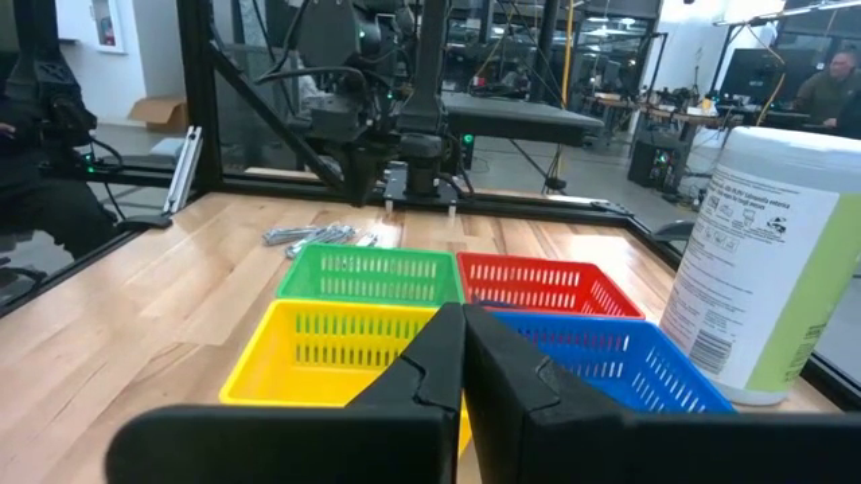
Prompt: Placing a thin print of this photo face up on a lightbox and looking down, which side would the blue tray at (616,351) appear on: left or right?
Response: Right

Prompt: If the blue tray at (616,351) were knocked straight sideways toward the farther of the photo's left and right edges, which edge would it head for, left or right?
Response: Left

